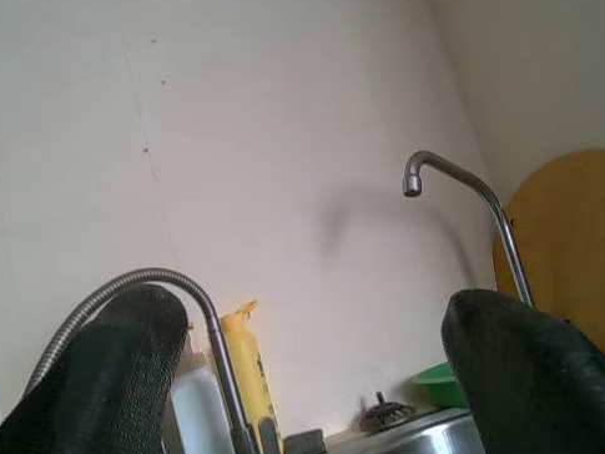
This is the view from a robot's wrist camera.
Query: Checking: how far is the tap seen at (225,367) from my camera right now? Roughly is fine.
Result: Approximately 52 cm.
Query: Checking: how far is point (175,80) from my camera right now? Roughly is fine.
Result: Approximately 75 cm.
Query: Checking: how far is point (137,87) from my camera right now? Roughly is fine.
Result: Approximately 72 cm.
Query: Checking: how far is point (555,343) from my camera right now? Roughly is fine.
Result: Approximately 7 cm.
